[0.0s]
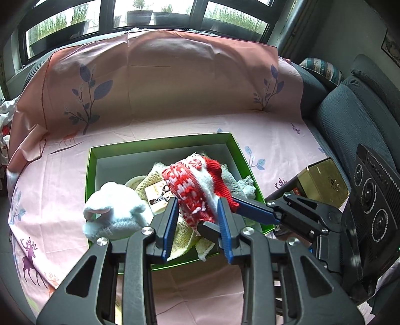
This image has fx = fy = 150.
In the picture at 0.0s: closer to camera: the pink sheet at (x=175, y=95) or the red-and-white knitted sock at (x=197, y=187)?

The red-and-white knitted sock.

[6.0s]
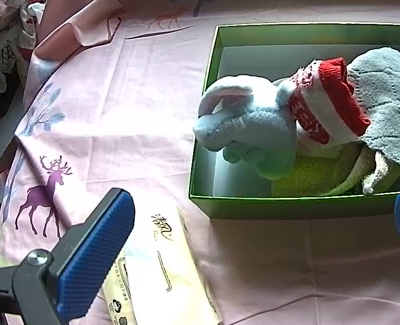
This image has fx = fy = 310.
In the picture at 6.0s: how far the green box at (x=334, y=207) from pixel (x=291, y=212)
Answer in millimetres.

About 40 mm.

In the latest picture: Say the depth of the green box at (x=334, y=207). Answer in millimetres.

About 245 mm.

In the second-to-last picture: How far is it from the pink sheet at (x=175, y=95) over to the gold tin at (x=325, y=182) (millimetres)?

About 413 mm.

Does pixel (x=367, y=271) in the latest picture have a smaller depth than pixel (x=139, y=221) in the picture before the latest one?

No.

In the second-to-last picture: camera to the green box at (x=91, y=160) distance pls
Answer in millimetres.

About 209 mm.

